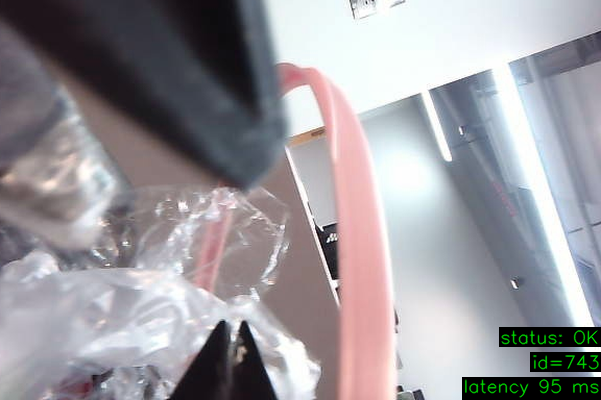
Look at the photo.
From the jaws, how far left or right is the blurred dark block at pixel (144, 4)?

left by 0.002 meters

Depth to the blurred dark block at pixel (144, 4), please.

0.041 meters

